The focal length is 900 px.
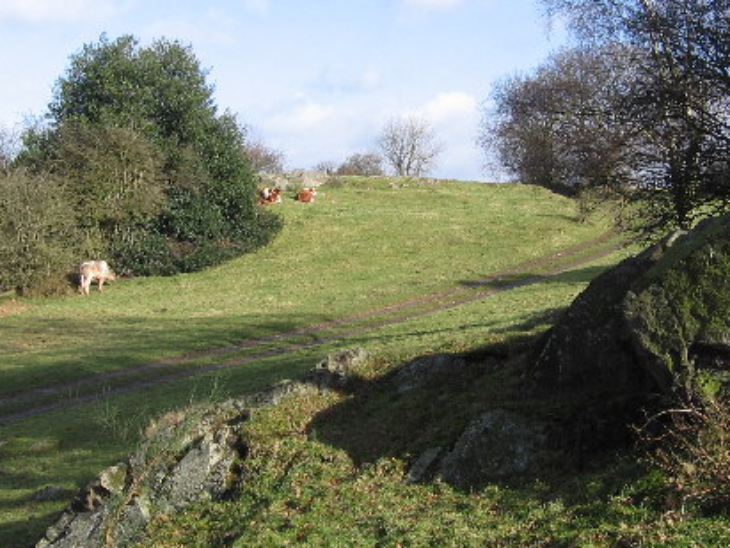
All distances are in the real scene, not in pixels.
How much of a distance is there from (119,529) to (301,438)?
2576 millimetres

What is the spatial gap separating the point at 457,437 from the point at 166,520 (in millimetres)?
3910

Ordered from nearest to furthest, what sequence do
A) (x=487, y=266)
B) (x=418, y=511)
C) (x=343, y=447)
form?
(x=418, y=511)
(x=343, y=447)
(x=487, y=266)

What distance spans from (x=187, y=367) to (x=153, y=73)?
2490cm

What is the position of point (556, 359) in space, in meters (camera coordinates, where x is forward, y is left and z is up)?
(11.73, -2.49, -1.10)

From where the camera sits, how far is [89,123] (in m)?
46.3

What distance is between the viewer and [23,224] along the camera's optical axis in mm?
42127

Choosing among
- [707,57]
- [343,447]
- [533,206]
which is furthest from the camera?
[533,206]

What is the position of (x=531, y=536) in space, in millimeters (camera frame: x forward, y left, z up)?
(8525, -1560, -2444)

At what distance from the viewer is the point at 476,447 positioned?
10661 millimetres

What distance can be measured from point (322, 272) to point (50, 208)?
13185 millimetres

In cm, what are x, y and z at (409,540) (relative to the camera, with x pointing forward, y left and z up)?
(922, -45, -267)

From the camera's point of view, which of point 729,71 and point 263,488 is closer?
point 263,488

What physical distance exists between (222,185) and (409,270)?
12657mm

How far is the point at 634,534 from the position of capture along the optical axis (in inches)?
311

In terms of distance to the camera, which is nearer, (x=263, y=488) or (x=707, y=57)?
(x=263, y=488)

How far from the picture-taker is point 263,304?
38262 mm

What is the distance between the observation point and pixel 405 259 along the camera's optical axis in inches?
1811

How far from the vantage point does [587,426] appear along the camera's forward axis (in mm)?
10285

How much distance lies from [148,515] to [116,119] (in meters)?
37.0

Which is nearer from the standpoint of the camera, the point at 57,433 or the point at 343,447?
the point at 343,447

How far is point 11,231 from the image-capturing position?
42.3 meters

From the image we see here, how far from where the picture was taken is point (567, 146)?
18518mm
